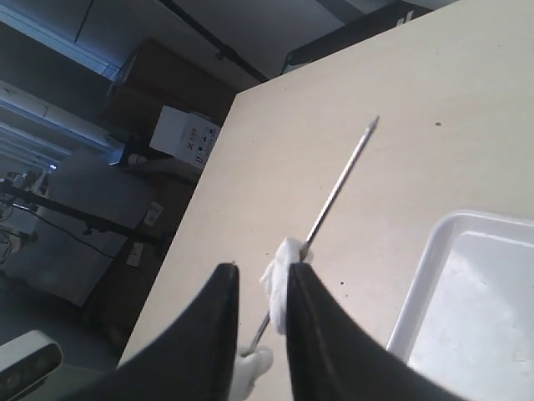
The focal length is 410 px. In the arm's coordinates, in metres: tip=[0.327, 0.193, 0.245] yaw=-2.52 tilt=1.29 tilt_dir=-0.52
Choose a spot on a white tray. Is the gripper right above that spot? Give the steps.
White tray: pixel (464, 330)
Where the gripper would land: right of the picture
Offset right in the picture ≈ -0.082 m
Offset up in the picture ≈ 0.072 m
Picture right, in the arm's axes = (cos(yaw), sin(yaw)) = (cos(-2.52), sin(-2.52)) = (-0.813, -0.582)
Picture up, in the arm's axes = (-sin(yaw), cos(yaw)) = (0.582, -0.813)
Move = offset right × picture right + offset up × picture up = -0.082 × (-0.813, -0.582) + 0.072 × (0.582, -0.813) = (0.109, -0.011) m
New position = tip + move = (0.327, 0.193) + (0.109, -0.011) = (0.436, 0.182) m
Length of the move = √(0.109² + (-0.011)²) = 0.110 m
Lined up (within 0.02 m)? 0.110 ≥ 0.02, so no
